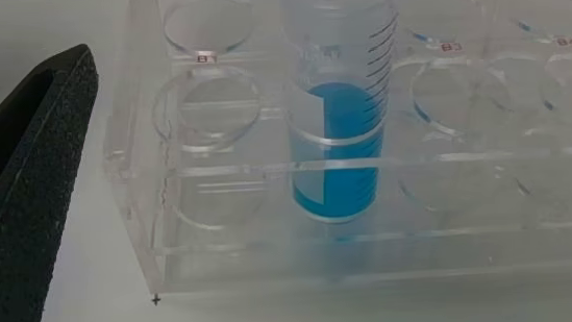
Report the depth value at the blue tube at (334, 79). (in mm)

About 164 millimetres

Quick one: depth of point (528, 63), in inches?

About 9.5 inches

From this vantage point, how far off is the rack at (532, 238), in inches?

About 9.9 inches

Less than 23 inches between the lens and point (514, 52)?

Yes

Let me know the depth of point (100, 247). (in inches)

About 10.4 inches

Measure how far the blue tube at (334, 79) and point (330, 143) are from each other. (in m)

About 0.025 metres

